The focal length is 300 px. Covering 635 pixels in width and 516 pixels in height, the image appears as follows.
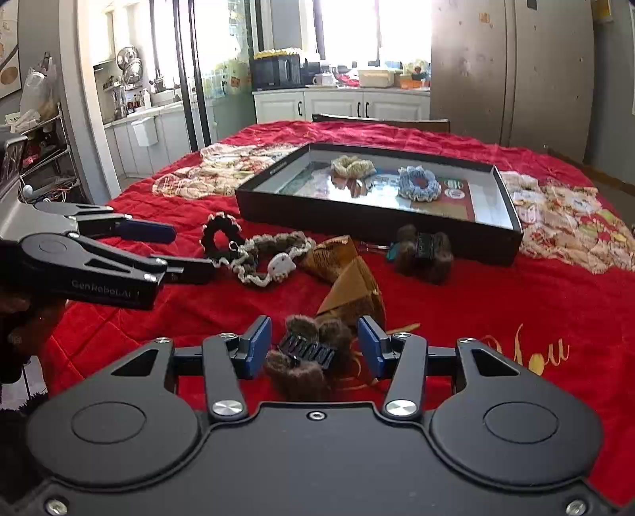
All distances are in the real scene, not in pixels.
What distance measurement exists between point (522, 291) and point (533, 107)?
1.41 metres

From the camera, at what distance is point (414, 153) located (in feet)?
1.43

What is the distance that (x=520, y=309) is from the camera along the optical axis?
0.666 feet

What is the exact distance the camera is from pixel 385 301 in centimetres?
22.9

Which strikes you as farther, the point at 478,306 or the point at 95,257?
the point at 478,306

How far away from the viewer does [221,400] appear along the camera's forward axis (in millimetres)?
57

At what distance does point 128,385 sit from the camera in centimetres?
5.5

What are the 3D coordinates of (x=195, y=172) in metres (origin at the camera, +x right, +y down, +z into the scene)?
(-0.238, -0.153, 0.535)

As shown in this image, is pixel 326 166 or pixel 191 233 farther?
pixel 326 166

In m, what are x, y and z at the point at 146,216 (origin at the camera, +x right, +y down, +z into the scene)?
(-0.259, -0.051, 0.397)

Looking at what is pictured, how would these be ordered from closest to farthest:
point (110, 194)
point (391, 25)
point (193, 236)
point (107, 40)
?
1. point (193, 236)
2. point (110, 194)
3. point (391, 25)
4. point (107, 40)

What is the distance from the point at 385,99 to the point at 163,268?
192.0 cm

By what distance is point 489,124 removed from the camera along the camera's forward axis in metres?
1.21

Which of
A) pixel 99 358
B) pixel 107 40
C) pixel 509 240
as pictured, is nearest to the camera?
pixel 99 358

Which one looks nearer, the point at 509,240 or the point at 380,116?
the point at 509,240

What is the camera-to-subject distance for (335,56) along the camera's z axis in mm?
2080

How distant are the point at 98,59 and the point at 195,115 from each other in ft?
8.14

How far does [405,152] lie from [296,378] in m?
0.41

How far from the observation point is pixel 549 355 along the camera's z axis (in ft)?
0.53

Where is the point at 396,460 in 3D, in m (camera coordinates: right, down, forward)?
(0.014, 0.037, 0.041)

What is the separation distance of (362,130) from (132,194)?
1.772 feet

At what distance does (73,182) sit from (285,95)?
1567mm

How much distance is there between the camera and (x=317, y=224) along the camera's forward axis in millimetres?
317
